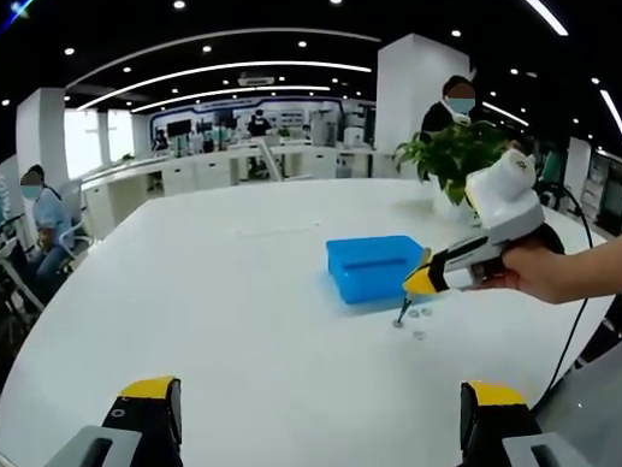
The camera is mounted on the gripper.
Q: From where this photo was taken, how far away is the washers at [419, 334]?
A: 305mm
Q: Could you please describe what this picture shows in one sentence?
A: A person's hand holds a white and yellow gripping tool over small round metal pieces beside a blue bin on a white table, with a leafy plant and masked people in a large lab-like room behind.
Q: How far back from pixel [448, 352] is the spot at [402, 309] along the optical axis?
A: 67mm
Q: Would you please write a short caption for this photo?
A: A hand-held gripper reaches for small metal rings on a white table.
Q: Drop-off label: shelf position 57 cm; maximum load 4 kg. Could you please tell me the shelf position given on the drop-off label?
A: 57 cm
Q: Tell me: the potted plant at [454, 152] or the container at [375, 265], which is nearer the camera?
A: the container
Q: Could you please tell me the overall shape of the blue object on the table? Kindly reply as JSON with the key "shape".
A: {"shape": "rectangular"}
